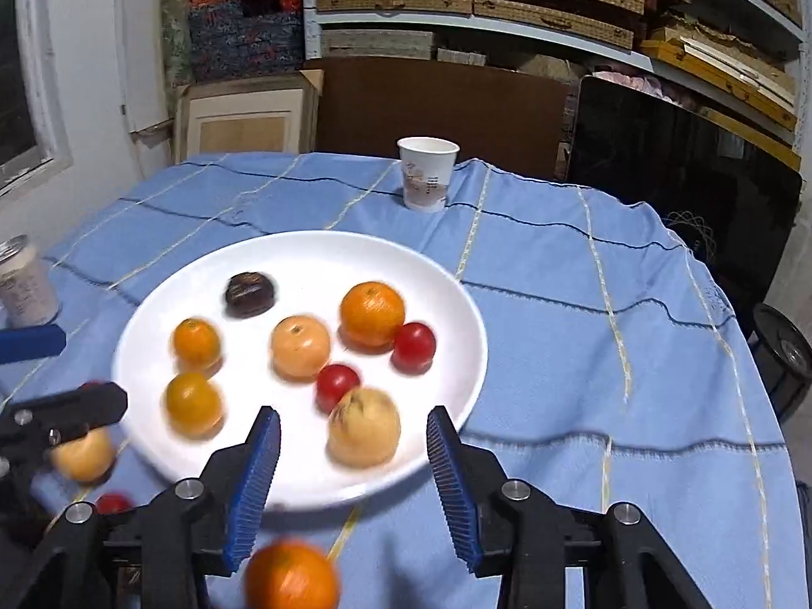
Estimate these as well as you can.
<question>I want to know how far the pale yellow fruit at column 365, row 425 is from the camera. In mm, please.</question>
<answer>192 mm.</answer>
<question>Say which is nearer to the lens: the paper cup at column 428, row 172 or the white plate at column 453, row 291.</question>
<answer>The white plate.</answer>
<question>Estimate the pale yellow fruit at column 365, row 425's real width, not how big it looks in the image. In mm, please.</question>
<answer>39 mm.</answer>
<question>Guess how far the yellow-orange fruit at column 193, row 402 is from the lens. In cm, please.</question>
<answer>20.7 cm.</answer>
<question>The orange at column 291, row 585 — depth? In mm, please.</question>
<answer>134 mm.</answer>
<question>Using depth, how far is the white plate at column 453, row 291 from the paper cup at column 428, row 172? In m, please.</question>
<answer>0.209 m.</answer>
